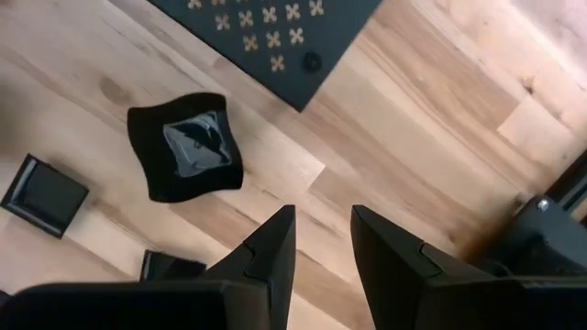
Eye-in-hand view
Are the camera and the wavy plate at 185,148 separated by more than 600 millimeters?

no

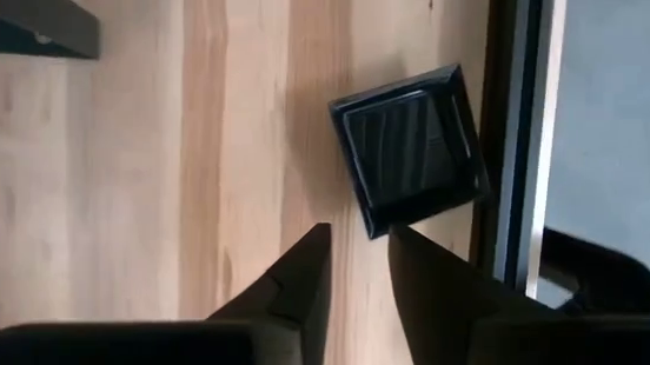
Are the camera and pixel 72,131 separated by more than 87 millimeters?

yes

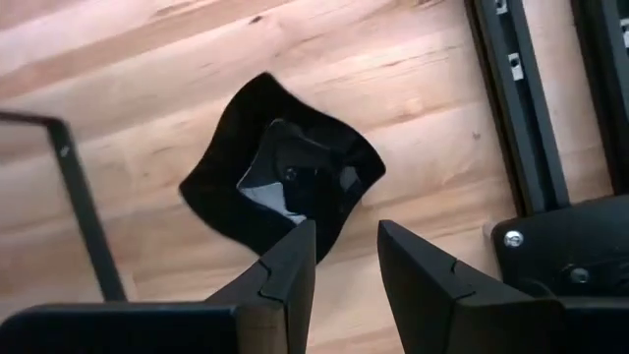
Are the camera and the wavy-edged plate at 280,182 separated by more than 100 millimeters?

yes

